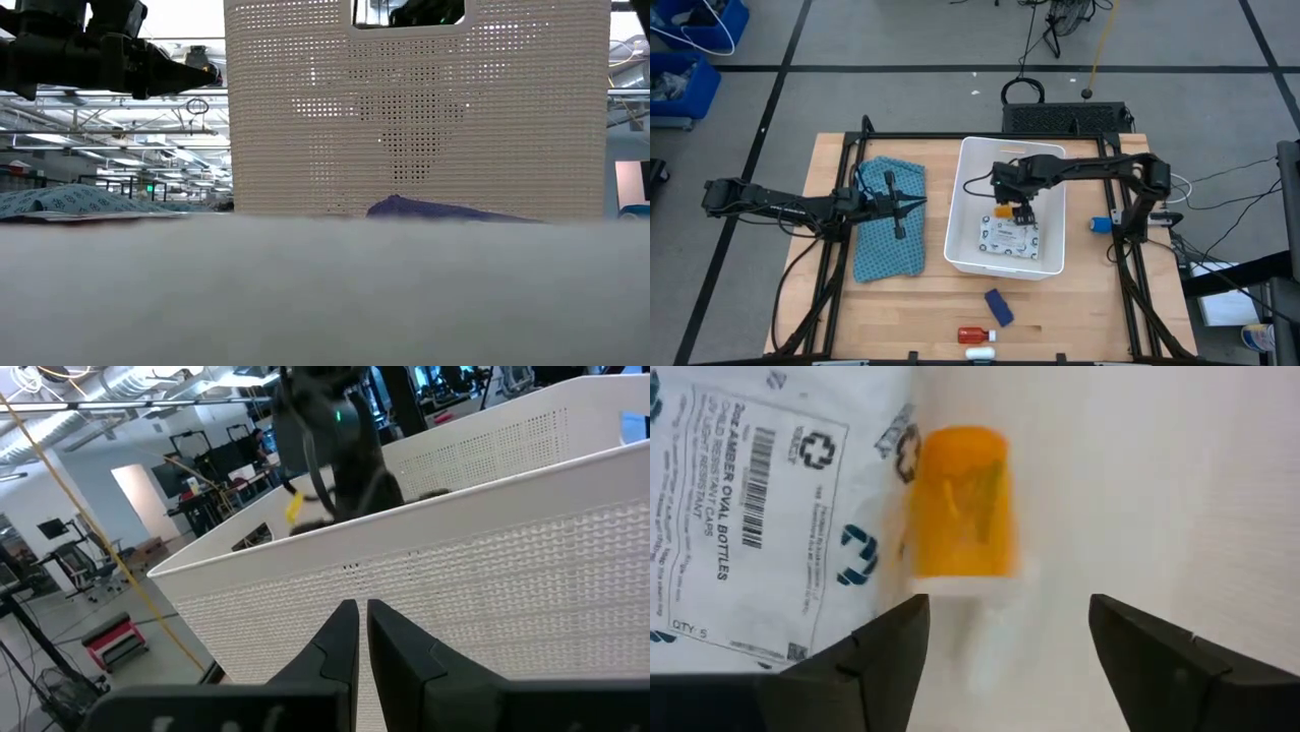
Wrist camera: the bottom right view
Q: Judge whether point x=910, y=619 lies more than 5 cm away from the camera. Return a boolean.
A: True
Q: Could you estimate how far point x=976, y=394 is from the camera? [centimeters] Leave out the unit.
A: 17.3
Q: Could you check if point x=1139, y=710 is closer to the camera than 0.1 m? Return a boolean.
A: True
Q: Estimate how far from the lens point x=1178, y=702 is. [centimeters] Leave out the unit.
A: 6.6
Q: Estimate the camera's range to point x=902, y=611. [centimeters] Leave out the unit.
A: 8.9
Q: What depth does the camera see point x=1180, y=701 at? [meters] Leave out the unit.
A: 0.065
